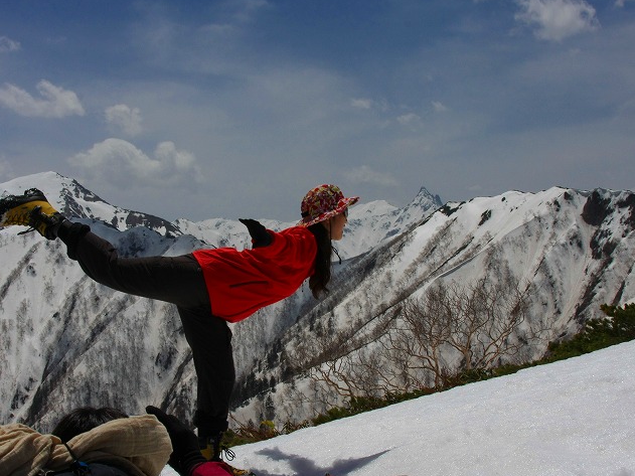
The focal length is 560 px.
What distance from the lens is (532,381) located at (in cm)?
571

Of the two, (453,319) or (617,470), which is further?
(453,319)

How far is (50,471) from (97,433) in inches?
8.8

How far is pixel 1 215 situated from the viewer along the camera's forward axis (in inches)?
191

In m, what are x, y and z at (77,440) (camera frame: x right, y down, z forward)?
(-0.99, 0.84, 2.24)

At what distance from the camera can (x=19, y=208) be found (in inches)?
188

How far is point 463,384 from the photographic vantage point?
26.0 feet

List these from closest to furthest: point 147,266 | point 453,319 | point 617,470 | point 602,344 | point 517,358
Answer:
1. point 617,470
2. point 147,266
3. point 602,344
4. point 453,319
5. point 517,358

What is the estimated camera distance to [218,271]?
443 centimetres

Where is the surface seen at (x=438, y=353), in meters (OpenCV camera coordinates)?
(3.24, 3.12, 15.12)

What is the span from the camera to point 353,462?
4.59 meters

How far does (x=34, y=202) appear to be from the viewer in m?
4.83

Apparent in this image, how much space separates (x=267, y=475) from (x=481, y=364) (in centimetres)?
913

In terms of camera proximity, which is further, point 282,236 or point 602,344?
point 602,344

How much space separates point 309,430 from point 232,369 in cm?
204

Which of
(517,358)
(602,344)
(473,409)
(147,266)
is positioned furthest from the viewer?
(517,358)

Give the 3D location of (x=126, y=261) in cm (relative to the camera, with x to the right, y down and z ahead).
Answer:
(-153, 19, 437)

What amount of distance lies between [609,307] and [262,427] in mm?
7041

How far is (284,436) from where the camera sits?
6.44 m

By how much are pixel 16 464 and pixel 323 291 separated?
3622mm

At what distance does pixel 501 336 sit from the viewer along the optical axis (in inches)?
579

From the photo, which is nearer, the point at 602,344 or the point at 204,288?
the point at 204,288

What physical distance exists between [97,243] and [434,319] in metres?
11.9
